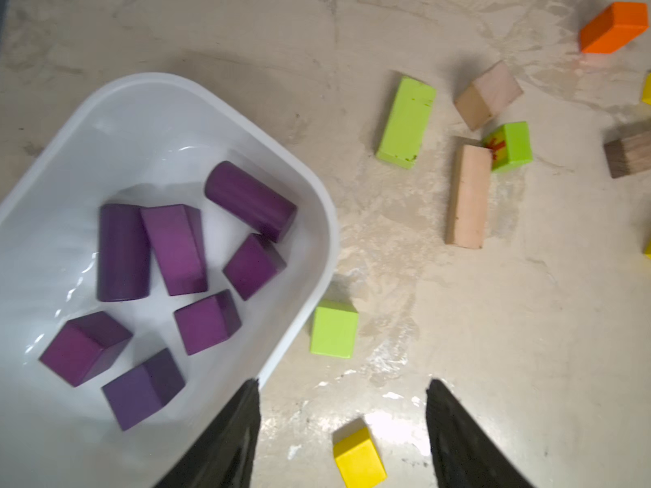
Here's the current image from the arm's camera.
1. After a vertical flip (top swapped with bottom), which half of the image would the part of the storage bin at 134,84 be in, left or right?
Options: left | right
left
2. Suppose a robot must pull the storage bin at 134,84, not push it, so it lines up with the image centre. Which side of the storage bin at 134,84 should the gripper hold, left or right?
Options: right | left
right
